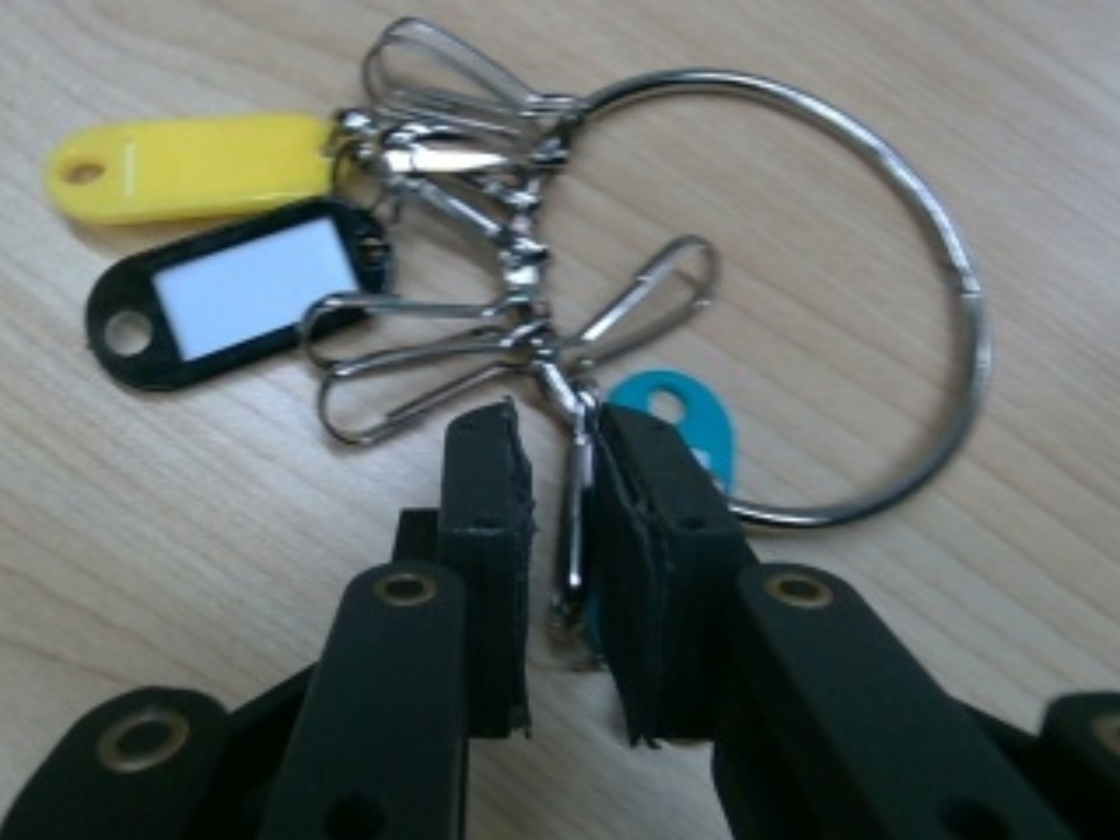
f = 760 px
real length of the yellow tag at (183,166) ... 1.8 in
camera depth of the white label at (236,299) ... 4.7 in
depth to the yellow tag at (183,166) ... 4.9 in
